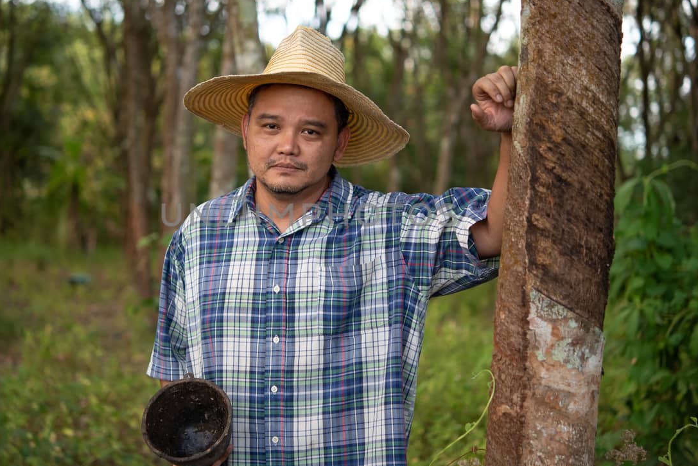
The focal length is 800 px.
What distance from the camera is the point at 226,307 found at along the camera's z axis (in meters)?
2.24

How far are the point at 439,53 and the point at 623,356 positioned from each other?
11170 mm

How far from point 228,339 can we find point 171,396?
0.71 ft

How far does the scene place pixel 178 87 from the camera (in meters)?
8.66

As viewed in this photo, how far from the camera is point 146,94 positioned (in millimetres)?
14203

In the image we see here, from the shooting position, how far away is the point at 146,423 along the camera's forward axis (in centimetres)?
209

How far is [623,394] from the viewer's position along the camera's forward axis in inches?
163

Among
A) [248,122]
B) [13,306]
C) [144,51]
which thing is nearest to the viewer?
[248,122]

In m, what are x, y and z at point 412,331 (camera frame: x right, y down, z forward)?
(0.18, 0.27, 2.24)

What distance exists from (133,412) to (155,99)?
1061 cm

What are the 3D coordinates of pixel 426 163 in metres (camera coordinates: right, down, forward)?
(1.93, -1.74, 20.20)

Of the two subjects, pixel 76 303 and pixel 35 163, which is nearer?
pixel 76 303

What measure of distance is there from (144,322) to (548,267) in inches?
280

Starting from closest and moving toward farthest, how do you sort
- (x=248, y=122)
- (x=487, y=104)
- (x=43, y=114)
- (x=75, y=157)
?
(x=487, y=104)
(x=248, y=122)
(x=75, y=157)
(x=43, y=114)

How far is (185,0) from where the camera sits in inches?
631

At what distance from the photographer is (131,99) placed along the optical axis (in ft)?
33.7

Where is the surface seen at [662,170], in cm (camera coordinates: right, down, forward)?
(142, -29, 372)

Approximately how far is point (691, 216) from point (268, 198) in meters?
8.47

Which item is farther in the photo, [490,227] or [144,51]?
[144,51]

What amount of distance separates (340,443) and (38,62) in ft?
62.5

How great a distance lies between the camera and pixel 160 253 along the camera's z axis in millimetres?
11517

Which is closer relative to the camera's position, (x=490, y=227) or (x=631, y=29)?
(x=490, y=227)

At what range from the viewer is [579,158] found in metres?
1.75
